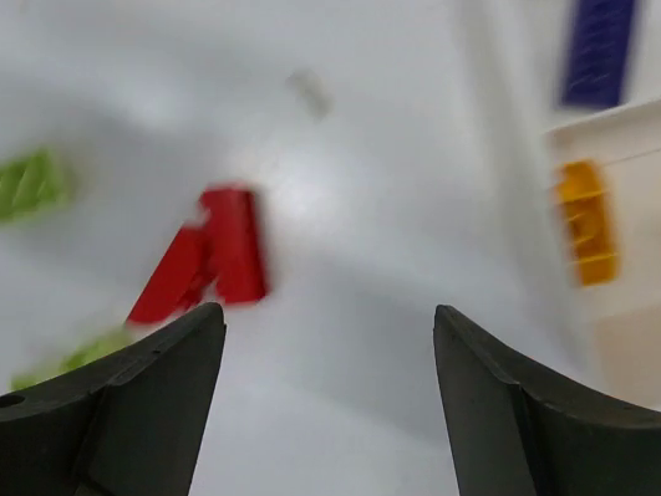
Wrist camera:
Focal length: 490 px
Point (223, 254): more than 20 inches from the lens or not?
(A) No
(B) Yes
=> (A)
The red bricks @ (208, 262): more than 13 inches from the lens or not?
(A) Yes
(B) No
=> (B)
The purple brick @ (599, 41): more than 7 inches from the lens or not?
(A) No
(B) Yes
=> (B)
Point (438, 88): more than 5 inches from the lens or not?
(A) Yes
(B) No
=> (A)
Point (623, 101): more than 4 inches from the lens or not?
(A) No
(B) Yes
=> (B)
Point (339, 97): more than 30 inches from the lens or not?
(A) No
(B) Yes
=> (A)
